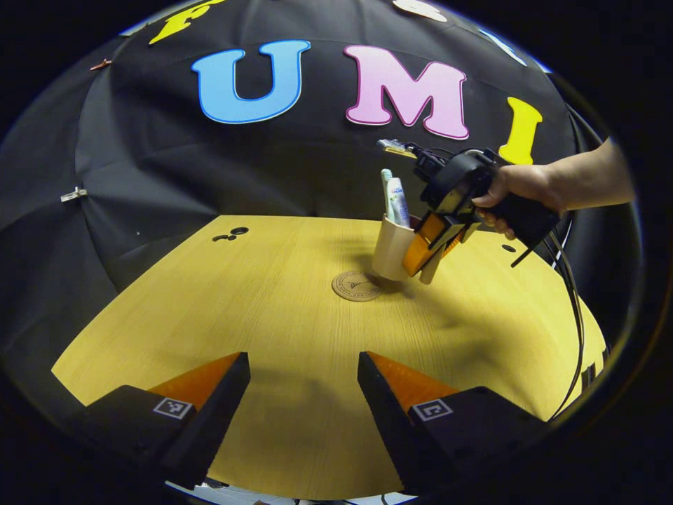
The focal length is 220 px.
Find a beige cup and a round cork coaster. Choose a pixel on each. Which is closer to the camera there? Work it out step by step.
Beige cup: at (395, 236), depth: about 30.1 cm
Round cork coaster: at (355, 286), depth: about 38.5 cm
Depths: 30.1 < 38.5
Closer: beige cup
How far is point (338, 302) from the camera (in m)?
0.35
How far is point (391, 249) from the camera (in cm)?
31.4
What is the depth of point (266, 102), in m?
0.43
